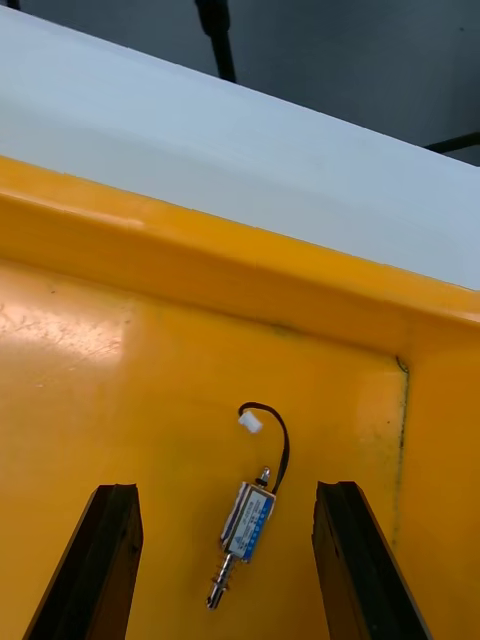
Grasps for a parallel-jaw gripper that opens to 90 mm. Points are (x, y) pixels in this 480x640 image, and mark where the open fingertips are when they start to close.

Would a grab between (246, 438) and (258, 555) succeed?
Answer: No

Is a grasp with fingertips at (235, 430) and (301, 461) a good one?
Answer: No

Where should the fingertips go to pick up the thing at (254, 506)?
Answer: [[208, 500], [278, 532]]

